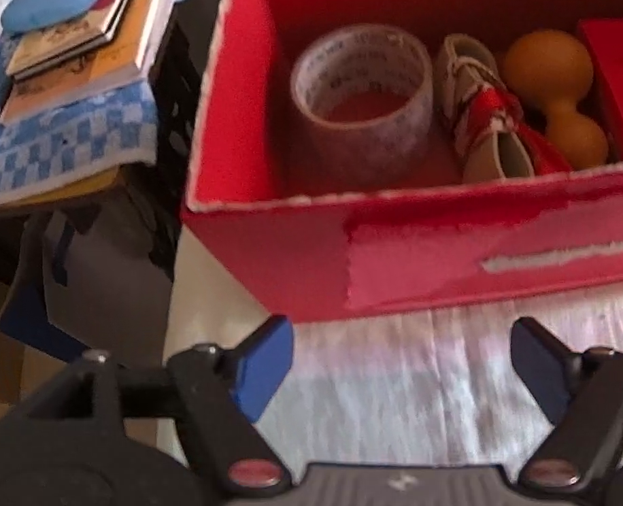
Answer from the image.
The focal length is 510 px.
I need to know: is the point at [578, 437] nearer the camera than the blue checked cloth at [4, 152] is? yes
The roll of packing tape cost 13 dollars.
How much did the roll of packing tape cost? It cost 13 dollars.
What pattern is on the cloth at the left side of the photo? It has a blue and white checked pattern.
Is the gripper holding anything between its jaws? No, the gripper's jaws are open and empty.
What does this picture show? An open gripper is in front of a red box that holds a roll of tape, a small shoe-like item and an orange gourd-shaped object, with a checked cloth and some books off to the left.
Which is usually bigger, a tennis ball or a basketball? A basketball is bigger than a tennis ball.
